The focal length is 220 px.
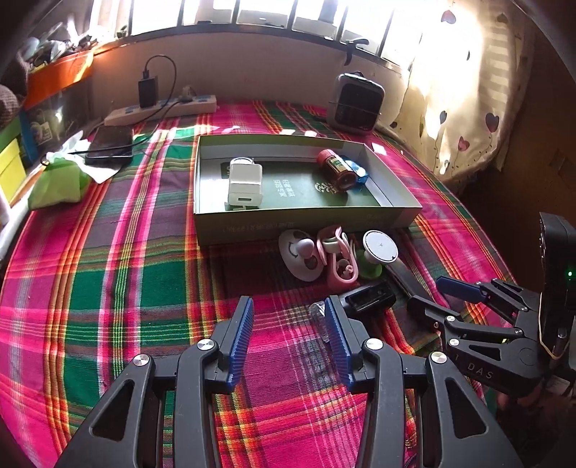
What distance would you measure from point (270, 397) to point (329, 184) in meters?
0.24

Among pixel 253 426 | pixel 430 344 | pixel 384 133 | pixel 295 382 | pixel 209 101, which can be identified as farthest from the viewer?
pixel 384 133

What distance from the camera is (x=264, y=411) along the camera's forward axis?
0.11m

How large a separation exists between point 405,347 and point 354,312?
0.212 feet

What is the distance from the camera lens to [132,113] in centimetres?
31.3

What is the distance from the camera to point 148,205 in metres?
0.20

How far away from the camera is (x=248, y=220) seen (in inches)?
6.57

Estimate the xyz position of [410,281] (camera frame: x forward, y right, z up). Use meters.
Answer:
(0.183, 0.115, -0.034)

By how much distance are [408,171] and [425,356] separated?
356 millimetres

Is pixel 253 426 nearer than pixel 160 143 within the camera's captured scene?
Yes

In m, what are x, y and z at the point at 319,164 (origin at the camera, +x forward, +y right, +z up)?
(0.278, 0.042, 0.106)

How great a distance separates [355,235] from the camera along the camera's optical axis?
0.22 metres

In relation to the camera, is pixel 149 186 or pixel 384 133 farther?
pixel 384 133

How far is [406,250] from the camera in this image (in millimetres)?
224

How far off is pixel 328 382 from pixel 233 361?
8.6cm

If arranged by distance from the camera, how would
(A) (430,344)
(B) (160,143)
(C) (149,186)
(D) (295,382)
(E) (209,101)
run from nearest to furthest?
1. (D) (295,382)
2. (A) (430,344)
3. (C) (149,186)
4. (B) (160,143)
5. (E) (209,101)

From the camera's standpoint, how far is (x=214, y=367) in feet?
0.23

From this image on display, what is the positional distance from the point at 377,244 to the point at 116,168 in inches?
12.68

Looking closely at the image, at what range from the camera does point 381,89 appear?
36.1 cm

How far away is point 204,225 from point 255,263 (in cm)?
5.1

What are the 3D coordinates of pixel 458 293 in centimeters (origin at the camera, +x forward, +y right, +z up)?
(17.1, 17.3, -4.9)

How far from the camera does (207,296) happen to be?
0.15 m

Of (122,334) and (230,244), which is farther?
(230,244)
